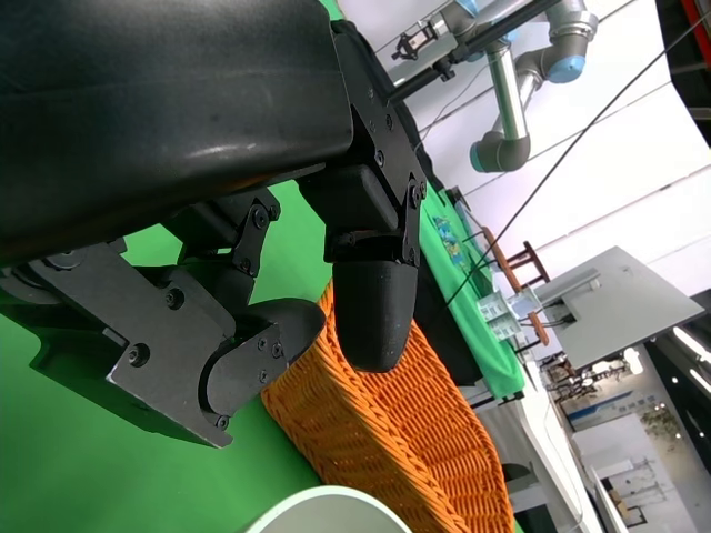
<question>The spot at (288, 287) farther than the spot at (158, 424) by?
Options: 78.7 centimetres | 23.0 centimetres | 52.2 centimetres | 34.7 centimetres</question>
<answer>34.7 centimetres</answer>
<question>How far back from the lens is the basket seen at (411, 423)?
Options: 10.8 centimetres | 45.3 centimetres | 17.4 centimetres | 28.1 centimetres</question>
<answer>45.3 centimetres</answer>
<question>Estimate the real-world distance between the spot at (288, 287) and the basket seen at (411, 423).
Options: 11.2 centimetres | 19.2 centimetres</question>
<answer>19.2 centimetres</answer>
